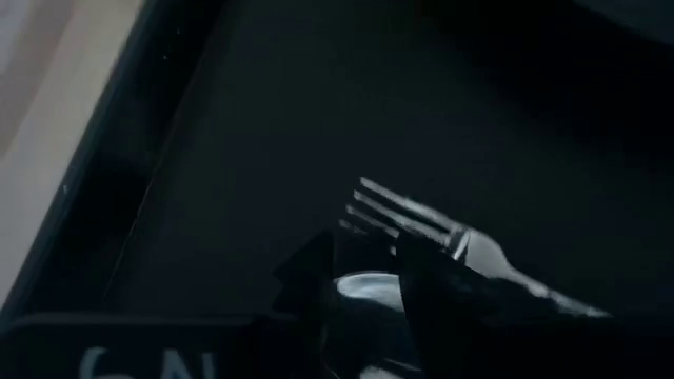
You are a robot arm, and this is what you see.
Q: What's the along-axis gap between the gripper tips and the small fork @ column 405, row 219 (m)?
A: 0.012 meters
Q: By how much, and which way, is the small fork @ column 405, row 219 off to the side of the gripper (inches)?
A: right 0.5 inches
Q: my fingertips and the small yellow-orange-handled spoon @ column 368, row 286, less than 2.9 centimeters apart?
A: yes
